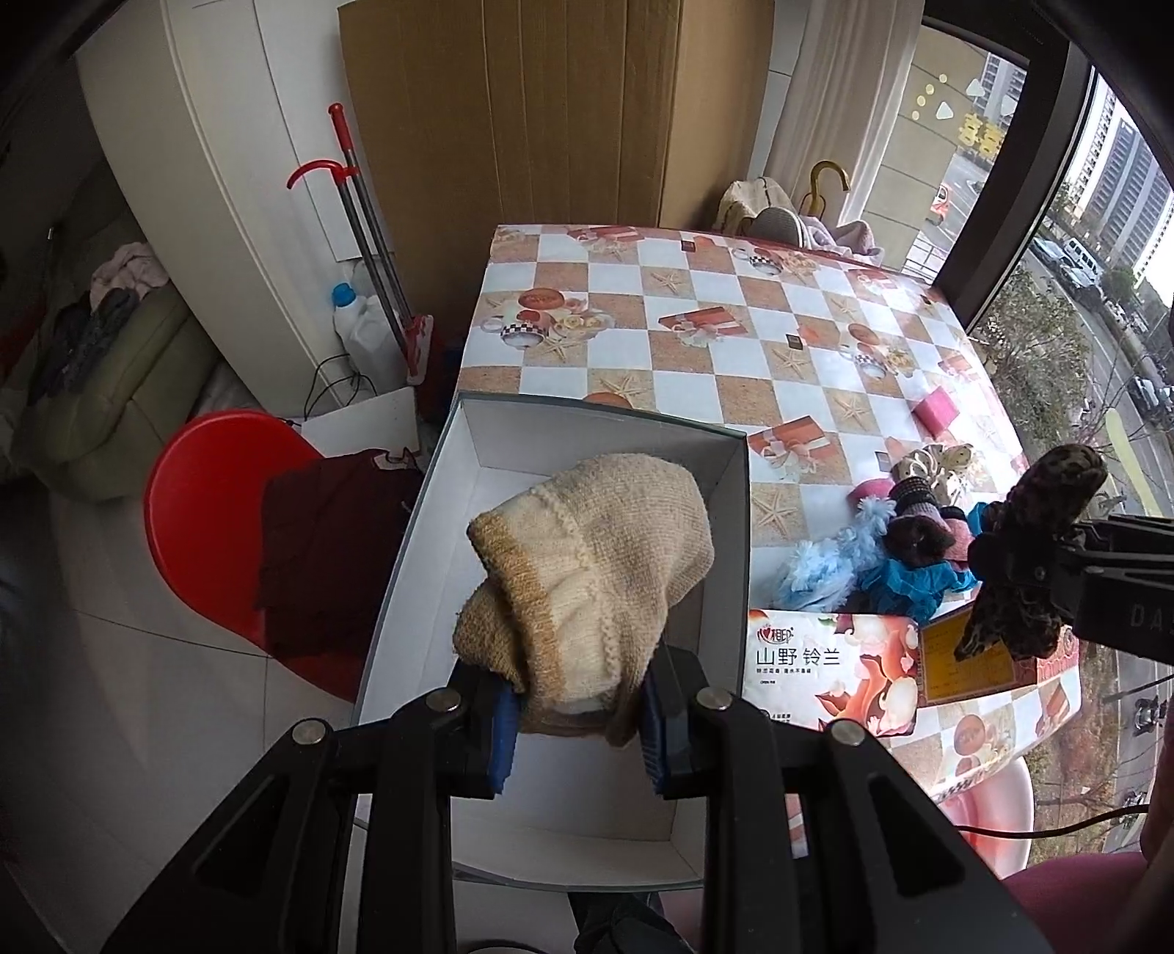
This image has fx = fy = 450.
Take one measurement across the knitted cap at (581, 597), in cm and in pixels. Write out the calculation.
True span ≈ 6.6 cm
Endpoints: (560, 734), (604, 455)
Span in the image = √((604 - 560)² + (734 - 455)²) = 282 px
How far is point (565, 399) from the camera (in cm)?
29.9
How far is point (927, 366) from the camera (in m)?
0.47
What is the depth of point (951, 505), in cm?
31.8
